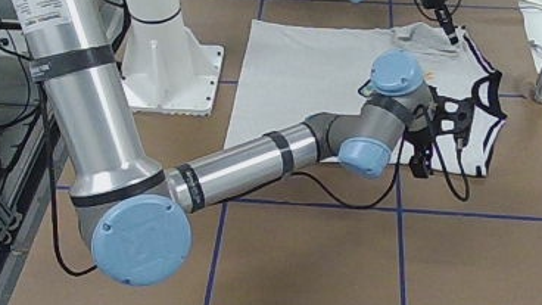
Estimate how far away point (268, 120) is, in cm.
141.7
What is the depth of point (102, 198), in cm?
62.5
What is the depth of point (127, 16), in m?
1.307
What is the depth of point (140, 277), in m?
0.655
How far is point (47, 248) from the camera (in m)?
1.178
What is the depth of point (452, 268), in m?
1.152
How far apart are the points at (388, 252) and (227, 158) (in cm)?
47.2
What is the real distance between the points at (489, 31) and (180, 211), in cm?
132.4
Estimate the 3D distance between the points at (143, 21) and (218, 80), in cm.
25.5
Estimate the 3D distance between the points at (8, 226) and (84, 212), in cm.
173.7
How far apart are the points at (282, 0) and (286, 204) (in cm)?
79.3
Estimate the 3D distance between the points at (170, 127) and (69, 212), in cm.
33.1
